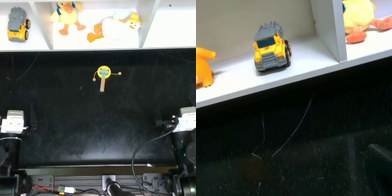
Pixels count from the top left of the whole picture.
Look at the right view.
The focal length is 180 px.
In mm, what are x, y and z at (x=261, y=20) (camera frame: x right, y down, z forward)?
(-79, -188, 420)

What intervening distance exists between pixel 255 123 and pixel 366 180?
8.61 inches

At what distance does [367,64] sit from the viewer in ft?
1.44

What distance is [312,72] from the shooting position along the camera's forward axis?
0.29m

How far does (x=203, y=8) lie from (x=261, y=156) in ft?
1.19

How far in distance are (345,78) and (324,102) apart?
0.09 meters

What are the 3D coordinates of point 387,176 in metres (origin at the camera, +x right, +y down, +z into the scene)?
(0.041, 0.035, 0.083)

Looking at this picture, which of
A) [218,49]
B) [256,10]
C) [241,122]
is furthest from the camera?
[218,49]

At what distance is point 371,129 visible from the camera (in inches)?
11.15

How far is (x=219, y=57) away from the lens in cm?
45.9

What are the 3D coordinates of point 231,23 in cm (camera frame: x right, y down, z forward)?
(-15.4, -18.3, 41.6)

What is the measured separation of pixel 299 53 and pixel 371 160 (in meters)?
0.29

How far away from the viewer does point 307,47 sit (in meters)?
0.38

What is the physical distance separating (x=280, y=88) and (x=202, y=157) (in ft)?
0.77

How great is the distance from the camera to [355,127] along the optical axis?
0.29 meters

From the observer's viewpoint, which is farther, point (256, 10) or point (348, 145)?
point (256, 10)

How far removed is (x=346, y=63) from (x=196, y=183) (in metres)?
0.31

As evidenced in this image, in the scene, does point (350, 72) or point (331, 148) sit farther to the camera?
point (350, 72)

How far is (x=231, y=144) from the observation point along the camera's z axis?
1.063 ft

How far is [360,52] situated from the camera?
300mm

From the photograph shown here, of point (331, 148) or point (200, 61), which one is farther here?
point (200, 61)

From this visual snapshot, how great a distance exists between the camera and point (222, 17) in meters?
0.41

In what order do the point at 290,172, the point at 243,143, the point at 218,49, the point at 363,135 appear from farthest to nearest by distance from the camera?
1. the point at 218,49
2. the point at 243,143
3. the point at 363,135
4. the point at 290,172
